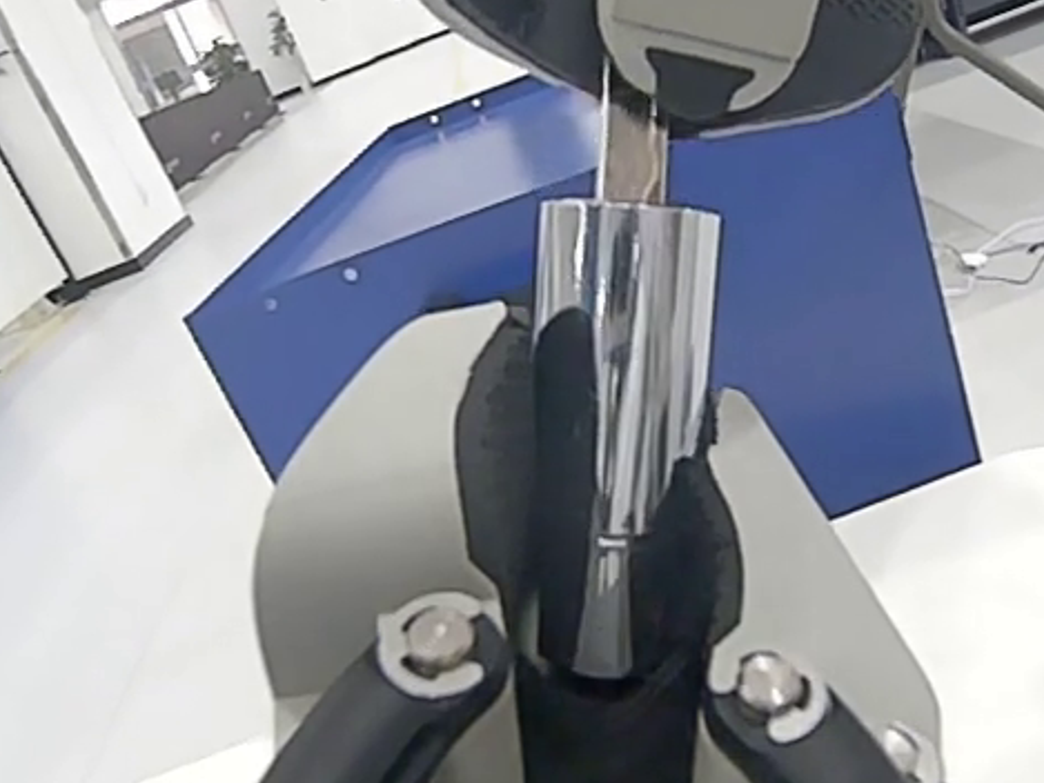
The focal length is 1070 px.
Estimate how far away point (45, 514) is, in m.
3.048
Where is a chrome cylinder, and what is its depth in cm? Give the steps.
Location: (619, 274)
Endpoints: (606, 677), (629, 203)
Size in pixels = √((629 - 606)² + (677 - 203)²) = 475 px
Real size ≈ 5.0 cm
Distance = focal length × real size / size in pixels = 1070 × 5.0 / 475 = 11.3 cm
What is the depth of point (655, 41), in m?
0.105
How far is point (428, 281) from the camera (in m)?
0.594
